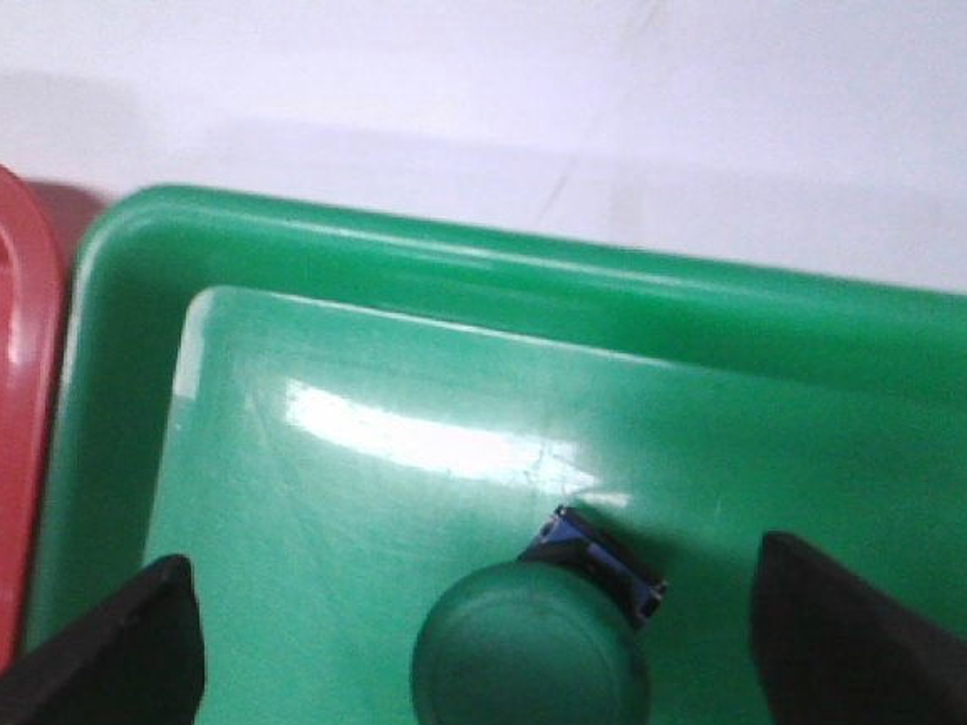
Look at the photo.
As the gripper's camera sees it, which way, up or down, to aim at the green button near (530, 670)?
Answer:
Down.
Looking down the gripper's axis, how far ahead of the tips is the green button near (530, 670), in millimetres?
Answer:
Approx. 7 mm.
Horizontal alignment with the green tray near (709, 402) requires moving which way, left or right?
Answer:
Right.
